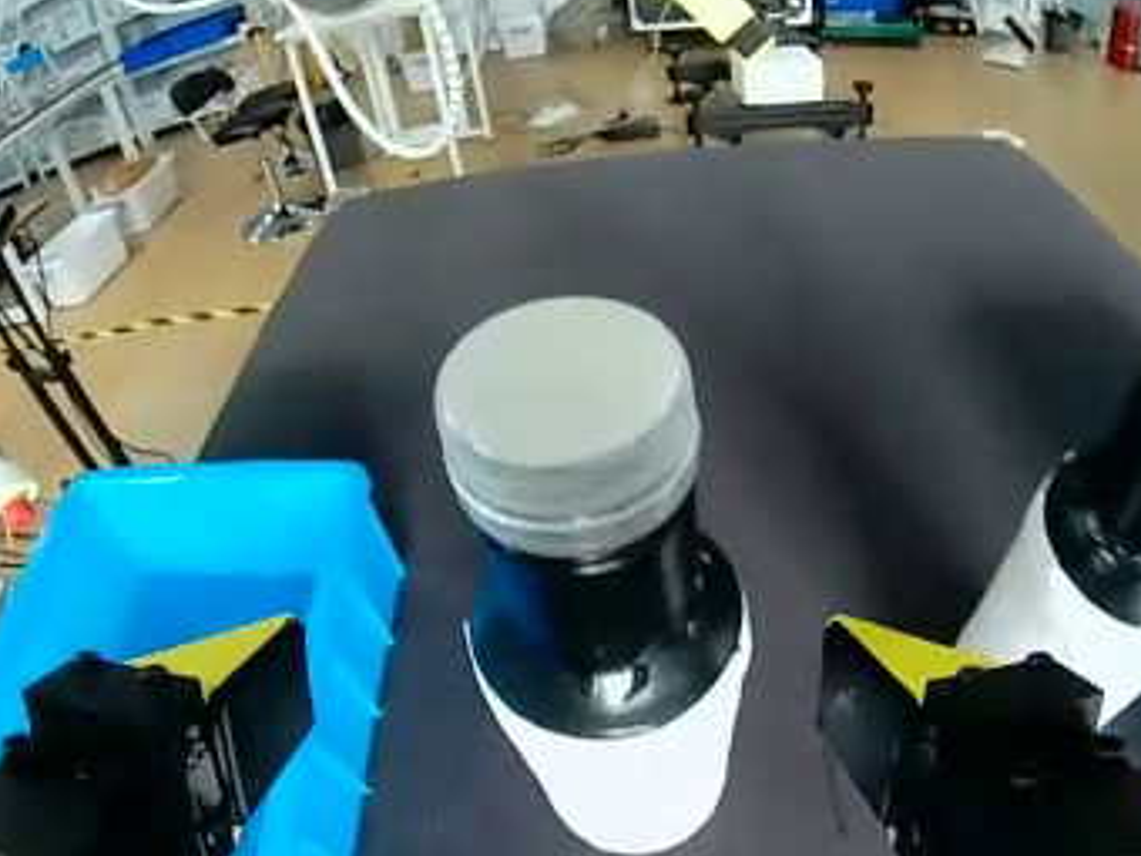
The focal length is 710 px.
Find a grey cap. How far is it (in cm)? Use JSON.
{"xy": [562, 401], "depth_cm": 9.9}
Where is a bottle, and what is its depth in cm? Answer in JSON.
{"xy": [1109, 585], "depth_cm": 12.8}
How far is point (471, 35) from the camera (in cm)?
340.8
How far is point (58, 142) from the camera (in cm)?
260.6
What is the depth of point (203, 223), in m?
2.43
